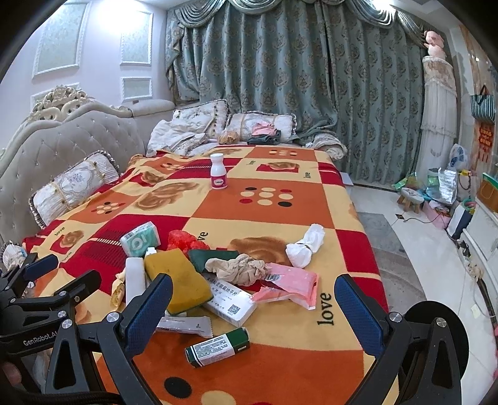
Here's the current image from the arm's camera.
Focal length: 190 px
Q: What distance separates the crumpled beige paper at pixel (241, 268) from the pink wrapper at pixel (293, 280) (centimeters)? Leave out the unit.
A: 7.6
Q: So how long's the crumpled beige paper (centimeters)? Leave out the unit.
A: 7.3
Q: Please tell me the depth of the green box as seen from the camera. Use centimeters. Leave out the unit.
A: 18.2
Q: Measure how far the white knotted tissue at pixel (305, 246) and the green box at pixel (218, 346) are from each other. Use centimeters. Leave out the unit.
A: 21.1
